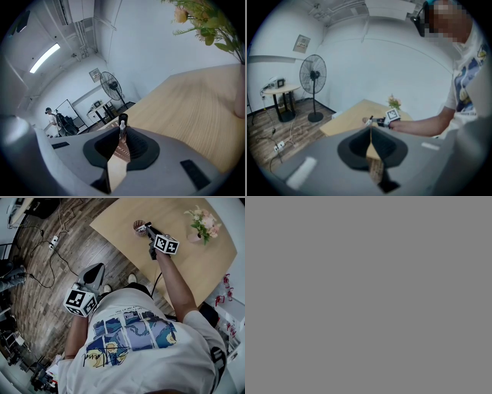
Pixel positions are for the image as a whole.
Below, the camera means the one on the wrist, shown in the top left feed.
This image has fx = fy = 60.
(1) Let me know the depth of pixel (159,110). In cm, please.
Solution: Around 23.0 cm.
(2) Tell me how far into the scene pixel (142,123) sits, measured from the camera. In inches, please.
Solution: Around 8.8 in.
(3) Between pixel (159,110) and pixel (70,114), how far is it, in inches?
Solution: Around 122.1 in.
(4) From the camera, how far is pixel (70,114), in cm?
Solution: Around 198.8 cm.
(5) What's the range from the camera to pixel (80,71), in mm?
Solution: Around 2221 mm.
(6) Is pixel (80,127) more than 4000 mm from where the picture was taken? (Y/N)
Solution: N.
